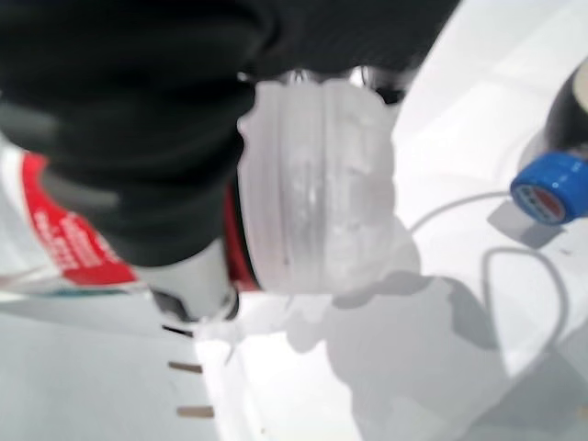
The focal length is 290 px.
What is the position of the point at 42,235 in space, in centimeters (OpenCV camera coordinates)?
(-8.1, 0.0, 9.9)

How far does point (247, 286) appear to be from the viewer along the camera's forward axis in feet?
0.330

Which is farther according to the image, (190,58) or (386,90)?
(386,90)

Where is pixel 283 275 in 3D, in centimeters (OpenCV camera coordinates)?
(0.1, 1.3, 9.3)

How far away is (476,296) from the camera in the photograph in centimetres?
19.1

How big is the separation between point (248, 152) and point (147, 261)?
38 millimetres

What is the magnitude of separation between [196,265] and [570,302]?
223mm

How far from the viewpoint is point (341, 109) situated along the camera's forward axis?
0.079 meters

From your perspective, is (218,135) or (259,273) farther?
(259,273)

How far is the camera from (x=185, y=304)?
0.289ft

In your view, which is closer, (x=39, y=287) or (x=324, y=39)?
(x=324, y=39)

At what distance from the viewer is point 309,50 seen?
0.068 meters

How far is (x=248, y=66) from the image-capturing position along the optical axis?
0.063 m

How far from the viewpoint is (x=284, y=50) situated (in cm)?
6.7

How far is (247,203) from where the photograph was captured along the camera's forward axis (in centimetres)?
8.3

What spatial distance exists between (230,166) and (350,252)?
0.139 ft

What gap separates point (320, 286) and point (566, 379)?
0.172 m
